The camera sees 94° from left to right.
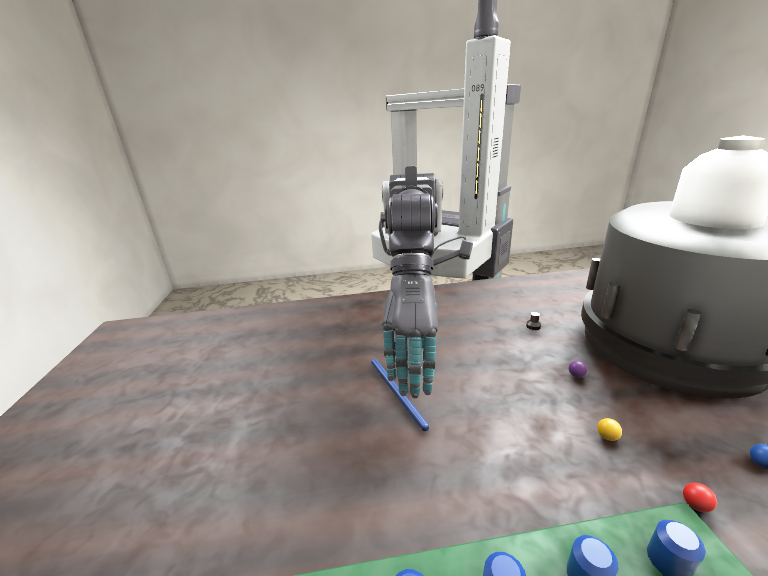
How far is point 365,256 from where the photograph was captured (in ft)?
9.60

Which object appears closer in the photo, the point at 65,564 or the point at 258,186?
the point at 65,564

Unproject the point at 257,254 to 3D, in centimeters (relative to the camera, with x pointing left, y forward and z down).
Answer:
(99.0, 279.3, -26.2)

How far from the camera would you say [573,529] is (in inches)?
14.60

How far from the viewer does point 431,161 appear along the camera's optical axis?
2673 millimetres

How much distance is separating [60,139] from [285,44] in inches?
53.37

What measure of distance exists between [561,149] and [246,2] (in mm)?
2374

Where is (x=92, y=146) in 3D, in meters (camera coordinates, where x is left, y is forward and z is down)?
(1.680, 2.057, -0.815)

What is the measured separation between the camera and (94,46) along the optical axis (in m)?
2.12

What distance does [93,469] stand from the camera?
0.48 metres

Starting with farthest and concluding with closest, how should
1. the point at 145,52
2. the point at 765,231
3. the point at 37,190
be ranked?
the point at 145,52
the point at 37,190
the point at 765,231

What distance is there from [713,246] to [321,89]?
2443 millimetres

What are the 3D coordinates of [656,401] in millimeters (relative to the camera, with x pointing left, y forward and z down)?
(-406, 531, 169)

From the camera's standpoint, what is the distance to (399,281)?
523mm

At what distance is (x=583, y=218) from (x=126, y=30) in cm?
348.7

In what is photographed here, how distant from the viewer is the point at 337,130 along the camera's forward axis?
249.4 centimetres

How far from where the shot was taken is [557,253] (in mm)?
3057

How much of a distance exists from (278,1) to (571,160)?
2333mm

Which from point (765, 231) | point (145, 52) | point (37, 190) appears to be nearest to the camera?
point (765, 231)

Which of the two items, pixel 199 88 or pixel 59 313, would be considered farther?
pixel 199 88

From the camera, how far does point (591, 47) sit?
249.2 centimetres

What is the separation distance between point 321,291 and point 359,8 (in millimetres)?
1838

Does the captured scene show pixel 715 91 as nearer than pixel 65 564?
No
